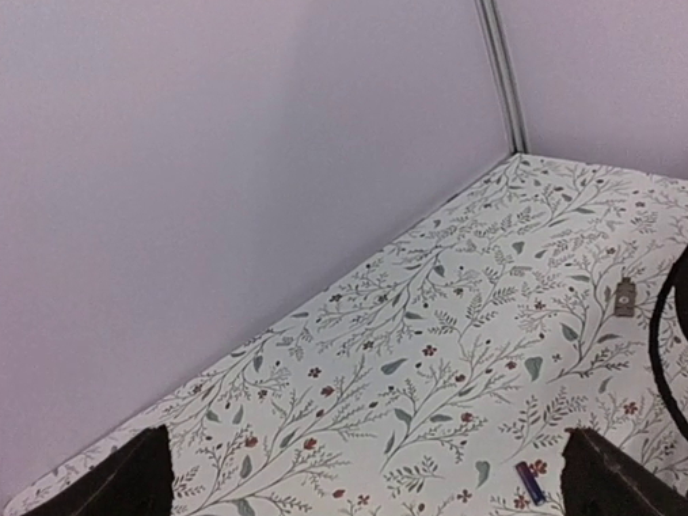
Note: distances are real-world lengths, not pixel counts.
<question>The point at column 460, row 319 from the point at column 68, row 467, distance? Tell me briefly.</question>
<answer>~574 mm</answer>
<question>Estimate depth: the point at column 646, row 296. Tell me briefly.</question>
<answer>The depth is 455 mm.</answer>
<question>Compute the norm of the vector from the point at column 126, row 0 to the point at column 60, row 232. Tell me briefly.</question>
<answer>Straight line: 290 mm.</answer>
